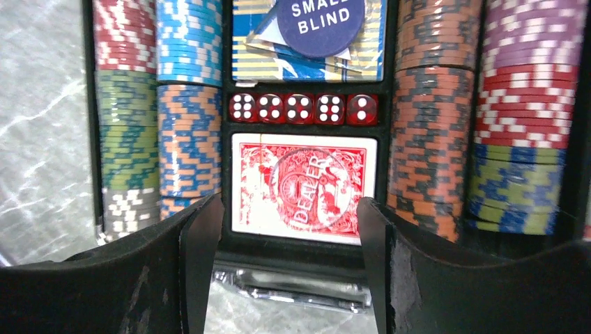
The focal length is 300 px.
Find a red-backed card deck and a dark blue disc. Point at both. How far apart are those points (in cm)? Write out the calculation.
Red-backed card deck: pixel (302, 175), depth ≈ 18.6 cm
Dark blue disc: pixel (320, 24), depth ≈ 16.1 cm
Difference in the image plane ≈ 8.3 cm
Depth difference = 18.6 - 16.1 = 2.5 cm
Straight-line distance = √(difference in the image plane² + depth difference²) = √(8.3² + 2.5²) = 8.7 cm
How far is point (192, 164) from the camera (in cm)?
18.1
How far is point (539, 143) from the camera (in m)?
0.14
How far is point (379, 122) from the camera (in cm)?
17.5
